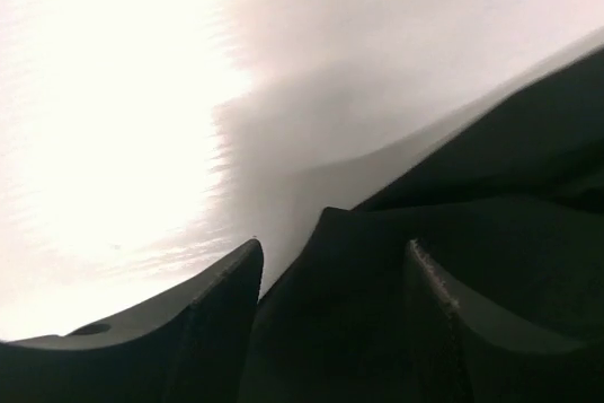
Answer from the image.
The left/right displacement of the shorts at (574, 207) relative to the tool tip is 9.5 centimetres right.
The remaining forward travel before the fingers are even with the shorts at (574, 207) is 2.7 centimetres.
